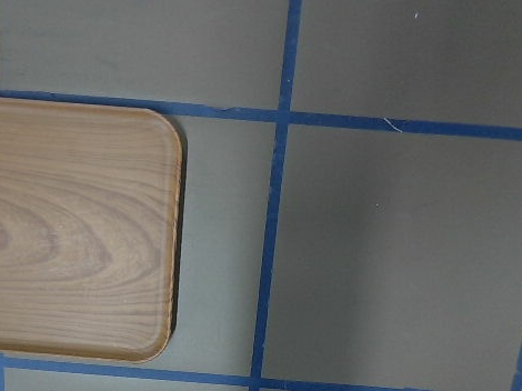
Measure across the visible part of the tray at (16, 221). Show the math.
Real size ≈ 22.5 cm
Opposite edges: (1, 349), (20, 100)
Apparent size = √((20 - 1)² + (349 - 100)²) = 250 px
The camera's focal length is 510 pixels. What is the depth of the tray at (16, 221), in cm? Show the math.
Depth = focal length · real size / apparent size = 510 · 22.5 / 250 = 45.9 cm
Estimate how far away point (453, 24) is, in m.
0.408
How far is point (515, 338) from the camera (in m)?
0.468
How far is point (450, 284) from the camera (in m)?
0.458
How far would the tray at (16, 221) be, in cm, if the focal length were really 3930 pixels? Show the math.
Depth = focal length · real size / apparent size = 3930 · 22.5 / 250 = 353.7 cm
